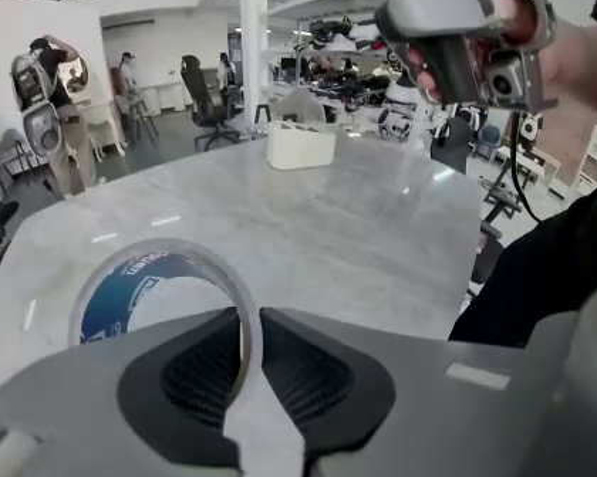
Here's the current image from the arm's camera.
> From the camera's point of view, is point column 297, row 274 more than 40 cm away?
Nope
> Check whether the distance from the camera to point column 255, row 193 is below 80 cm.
Yep
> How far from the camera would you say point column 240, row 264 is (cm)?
About 30.7 cm
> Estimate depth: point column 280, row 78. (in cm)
About 588.8 cm
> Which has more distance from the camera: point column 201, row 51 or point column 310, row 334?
Point column 201, row 51
